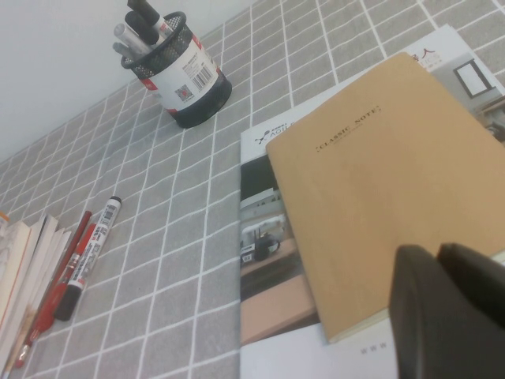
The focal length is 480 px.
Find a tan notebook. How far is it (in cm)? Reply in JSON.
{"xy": [379, 181], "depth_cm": 32.0}
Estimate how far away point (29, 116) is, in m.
0.835
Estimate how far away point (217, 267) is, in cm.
38.4
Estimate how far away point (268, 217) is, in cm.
37.8
